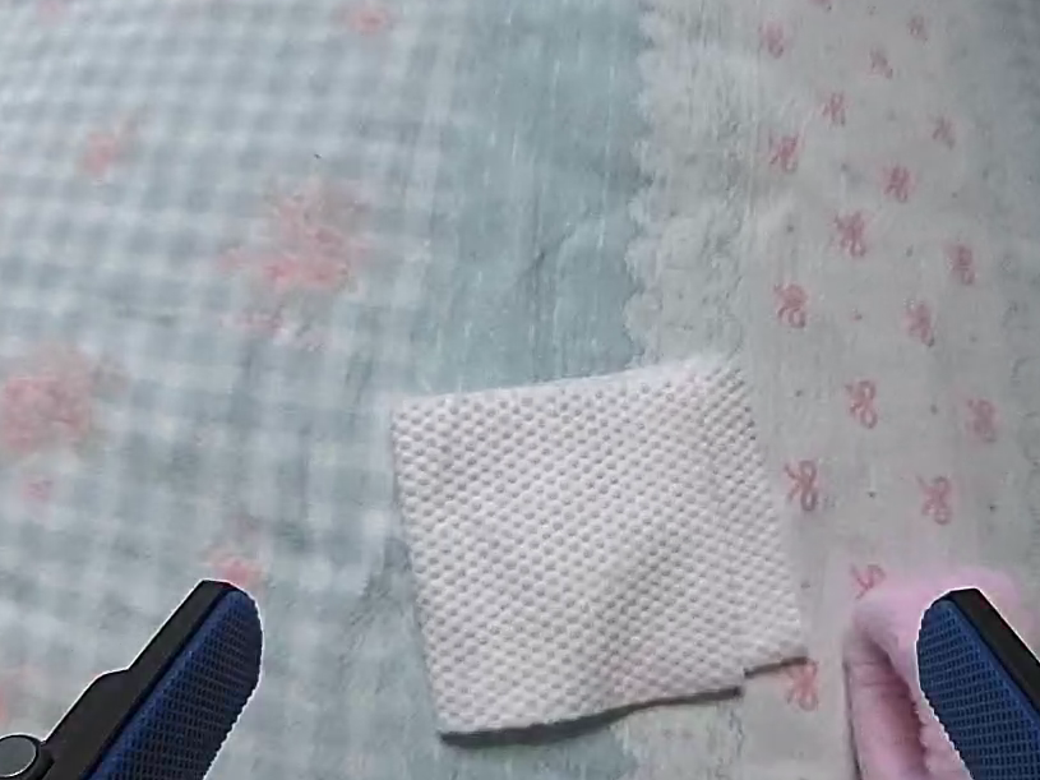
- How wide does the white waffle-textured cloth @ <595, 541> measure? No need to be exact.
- 11 cm
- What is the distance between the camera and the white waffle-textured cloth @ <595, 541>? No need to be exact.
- 22 cm
